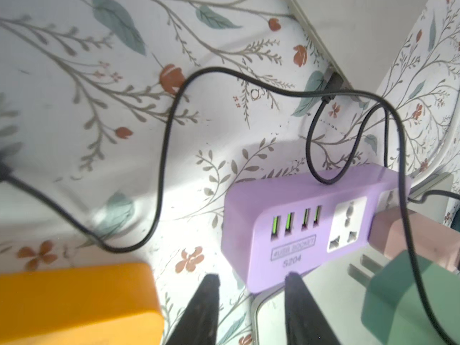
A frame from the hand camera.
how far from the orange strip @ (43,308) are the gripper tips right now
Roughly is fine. about 0.08 m
